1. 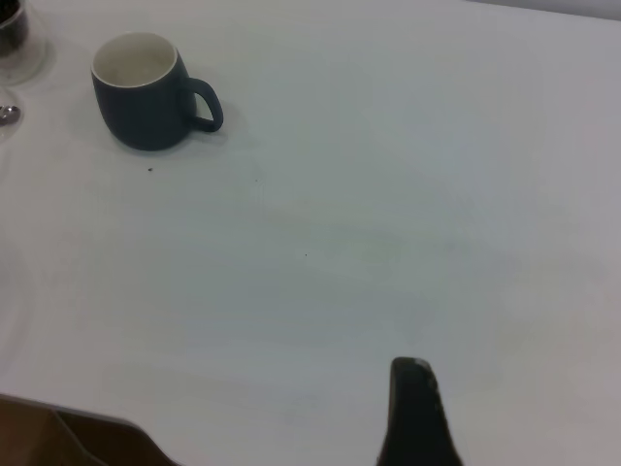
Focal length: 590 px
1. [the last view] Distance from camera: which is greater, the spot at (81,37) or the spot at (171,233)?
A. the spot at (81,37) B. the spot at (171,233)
A
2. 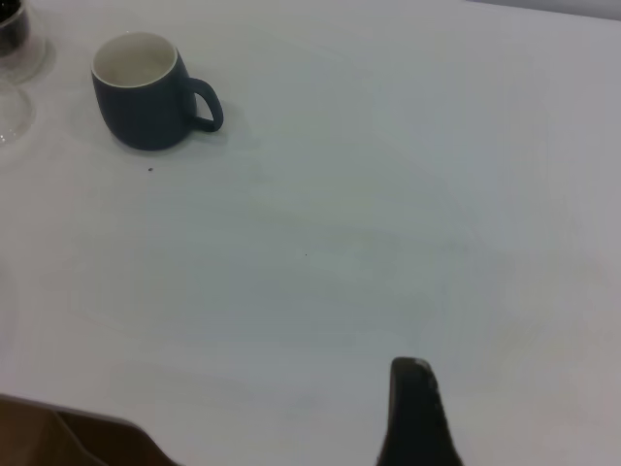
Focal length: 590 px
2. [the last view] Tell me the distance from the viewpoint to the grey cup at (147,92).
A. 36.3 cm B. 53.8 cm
B
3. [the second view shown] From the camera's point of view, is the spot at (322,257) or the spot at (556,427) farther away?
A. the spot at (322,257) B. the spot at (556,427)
A
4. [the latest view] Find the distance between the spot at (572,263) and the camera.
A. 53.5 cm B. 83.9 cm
A
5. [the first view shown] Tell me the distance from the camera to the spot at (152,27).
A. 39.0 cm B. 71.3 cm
B
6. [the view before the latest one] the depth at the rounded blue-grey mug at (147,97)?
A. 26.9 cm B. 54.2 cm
B
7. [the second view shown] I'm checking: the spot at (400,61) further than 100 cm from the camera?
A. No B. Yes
A
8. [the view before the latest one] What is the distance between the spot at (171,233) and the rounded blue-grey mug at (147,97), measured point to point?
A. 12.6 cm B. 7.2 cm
A
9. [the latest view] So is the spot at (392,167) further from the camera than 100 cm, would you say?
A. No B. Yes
A
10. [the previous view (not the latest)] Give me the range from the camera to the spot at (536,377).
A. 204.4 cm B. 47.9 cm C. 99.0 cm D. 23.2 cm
B
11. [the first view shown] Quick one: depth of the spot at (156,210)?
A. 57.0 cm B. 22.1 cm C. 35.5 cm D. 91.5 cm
A
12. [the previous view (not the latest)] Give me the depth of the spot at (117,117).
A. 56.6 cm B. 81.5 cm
A
